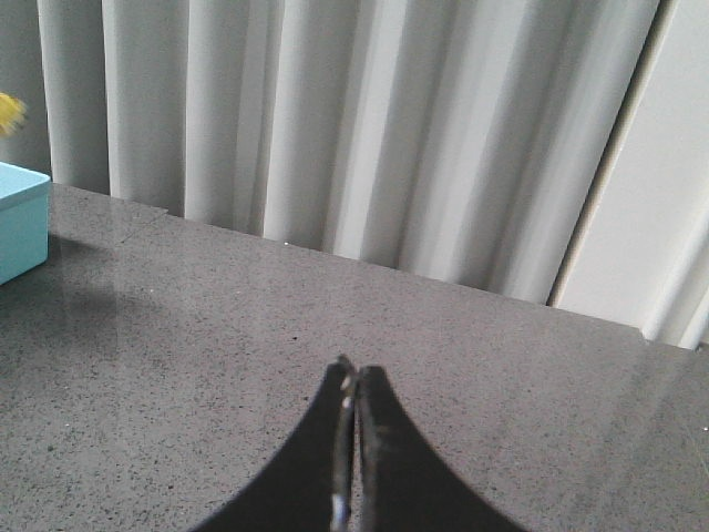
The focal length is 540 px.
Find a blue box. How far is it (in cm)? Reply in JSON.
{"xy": [23, 187], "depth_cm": 56.5}
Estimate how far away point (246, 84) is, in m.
0.72
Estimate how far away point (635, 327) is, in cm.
71.1
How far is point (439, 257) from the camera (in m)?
0.75
